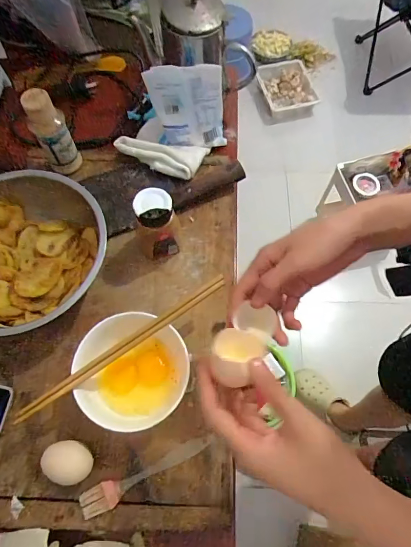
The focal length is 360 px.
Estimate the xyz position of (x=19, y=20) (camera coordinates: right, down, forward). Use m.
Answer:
(-0.334, -0.454, 0.651)

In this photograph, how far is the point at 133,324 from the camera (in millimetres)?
424

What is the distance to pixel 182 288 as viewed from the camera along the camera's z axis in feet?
1.679

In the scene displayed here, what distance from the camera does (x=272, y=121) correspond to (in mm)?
1719

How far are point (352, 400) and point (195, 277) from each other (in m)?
0.883

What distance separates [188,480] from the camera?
40.9cm

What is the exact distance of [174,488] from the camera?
40.7 centimetres

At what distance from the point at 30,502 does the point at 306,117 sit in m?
1.853

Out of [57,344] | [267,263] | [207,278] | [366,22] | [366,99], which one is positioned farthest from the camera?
[366,22]

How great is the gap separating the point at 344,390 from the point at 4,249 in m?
1.058

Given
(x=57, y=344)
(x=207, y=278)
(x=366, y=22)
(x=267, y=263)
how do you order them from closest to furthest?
(x=267, y=263) < (x=57, y=344) < (x=207, y=278) < (x=366, y=22)

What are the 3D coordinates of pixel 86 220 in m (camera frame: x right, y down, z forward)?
(-0.176, -0.078, 0.537)

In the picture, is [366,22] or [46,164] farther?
[366,22]

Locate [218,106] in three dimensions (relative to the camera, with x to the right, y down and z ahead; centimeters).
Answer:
(2.2, -27.1, 58.9)

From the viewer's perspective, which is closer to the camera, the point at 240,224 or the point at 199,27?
the point at 199,27

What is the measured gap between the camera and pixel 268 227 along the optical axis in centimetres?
190.3

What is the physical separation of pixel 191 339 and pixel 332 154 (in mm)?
1734

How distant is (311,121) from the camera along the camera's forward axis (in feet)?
5.912

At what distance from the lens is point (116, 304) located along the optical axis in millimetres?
498

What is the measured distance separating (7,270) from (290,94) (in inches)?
63.64

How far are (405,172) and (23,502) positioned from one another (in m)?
1.283

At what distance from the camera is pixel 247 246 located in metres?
1.870

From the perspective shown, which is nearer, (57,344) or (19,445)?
(19,445)
